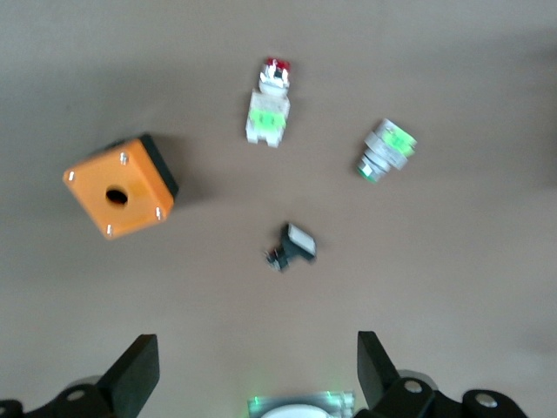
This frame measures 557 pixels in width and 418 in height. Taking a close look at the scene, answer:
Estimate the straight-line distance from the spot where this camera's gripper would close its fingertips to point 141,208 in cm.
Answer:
22.8

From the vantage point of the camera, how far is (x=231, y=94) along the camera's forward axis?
0.350 m

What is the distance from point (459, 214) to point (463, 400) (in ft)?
1.257

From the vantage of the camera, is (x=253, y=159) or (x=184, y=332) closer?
(x=253, y=159)

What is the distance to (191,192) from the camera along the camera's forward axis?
0.403 meters

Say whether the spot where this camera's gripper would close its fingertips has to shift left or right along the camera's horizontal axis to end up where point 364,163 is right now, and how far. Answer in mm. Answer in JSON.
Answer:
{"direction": "right", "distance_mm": 102}

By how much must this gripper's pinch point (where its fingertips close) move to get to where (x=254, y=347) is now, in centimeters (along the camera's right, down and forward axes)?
(-3.3, 15.6, 37.9)

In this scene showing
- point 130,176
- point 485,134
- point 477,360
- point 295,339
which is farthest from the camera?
point 477,360

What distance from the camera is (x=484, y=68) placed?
1.145ft

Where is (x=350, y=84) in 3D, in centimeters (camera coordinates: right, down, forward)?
(7.2, -13.4, 35.1)

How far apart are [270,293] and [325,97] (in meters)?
0.280

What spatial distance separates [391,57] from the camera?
0.340 m

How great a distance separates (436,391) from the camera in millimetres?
106

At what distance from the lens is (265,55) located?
33.3 centimetres

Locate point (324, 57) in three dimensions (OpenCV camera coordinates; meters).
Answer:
(0.043, -0.155, 0.337)

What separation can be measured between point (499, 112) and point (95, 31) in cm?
42.7

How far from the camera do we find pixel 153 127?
0.362 m

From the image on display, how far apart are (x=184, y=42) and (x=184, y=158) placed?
11.9 cm

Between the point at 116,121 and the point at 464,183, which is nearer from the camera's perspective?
the point at 116,121

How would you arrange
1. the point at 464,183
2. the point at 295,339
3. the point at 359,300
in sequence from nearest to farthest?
the point at 464,183
the point at 359,300
the point at 295,339

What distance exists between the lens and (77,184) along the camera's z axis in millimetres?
322

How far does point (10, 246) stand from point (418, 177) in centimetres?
51.9

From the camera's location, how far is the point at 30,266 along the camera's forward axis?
0.443m

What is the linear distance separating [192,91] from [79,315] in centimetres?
37.2

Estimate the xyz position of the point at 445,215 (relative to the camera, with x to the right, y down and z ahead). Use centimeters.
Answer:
(21.3, 0.4, 43.6)

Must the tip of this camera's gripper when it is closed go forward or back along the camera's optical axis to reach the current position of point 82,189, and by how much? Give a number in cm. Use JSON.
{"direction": "forward", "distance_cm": 16.1}

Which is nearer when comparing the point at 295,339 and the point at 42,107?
the point at 42,107
